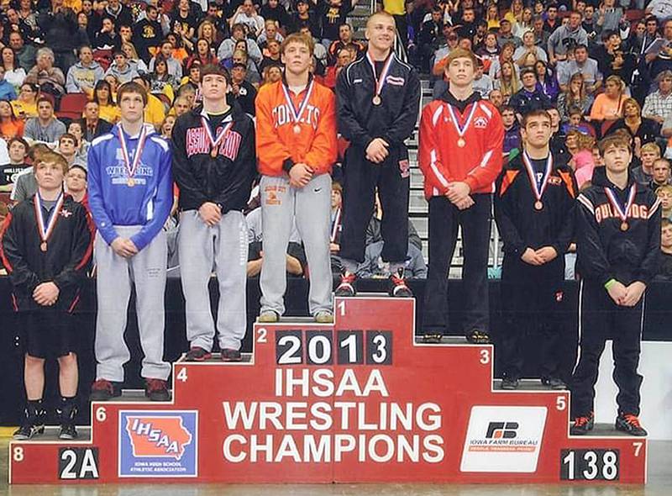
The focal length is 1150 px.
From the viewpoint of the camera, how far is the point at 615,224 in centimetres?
714

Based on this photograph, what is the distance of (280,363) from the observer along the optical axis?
698cm

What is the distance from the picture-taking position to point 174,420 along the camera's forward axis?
22.8 ft

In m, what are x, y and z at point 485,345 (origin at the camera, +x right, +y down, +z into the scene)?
(0.90, 0.59, 6.94)

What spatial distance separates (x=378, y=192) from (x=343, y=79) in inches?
28.7

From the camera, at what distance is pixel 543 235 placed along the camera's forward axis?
7.25 meters

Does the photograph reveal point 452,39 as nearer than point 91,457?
No

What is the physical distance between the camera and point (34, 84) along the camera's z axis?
41.0 ft

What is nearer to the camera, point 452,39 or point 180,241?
point 180,241

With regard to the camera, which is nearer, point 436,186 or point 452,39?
point 436,186

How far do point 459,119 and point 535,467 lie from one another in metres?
2.20

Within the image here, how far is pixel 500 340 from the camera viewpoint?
7.88 meters

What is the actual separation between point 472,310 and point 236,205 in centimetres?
161

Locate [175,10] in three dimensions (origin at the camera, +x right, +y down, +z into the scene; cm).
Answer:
(-203, -300, 1454)

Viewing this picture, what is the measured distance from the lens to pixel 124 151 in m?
7.09

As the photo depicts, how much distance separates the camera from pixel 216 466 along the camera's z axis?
698cm

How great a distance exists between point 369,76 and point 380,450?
2.29 metres

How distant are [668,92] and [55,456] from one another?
854cm

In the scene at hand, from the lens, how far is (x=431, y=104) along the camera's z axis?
7.27 m

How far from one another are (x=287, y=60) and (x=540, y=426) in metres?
2.73

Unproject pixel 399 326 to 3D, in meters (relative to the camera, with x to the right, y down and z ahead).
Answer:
(0.39, 0.48, 7.02)
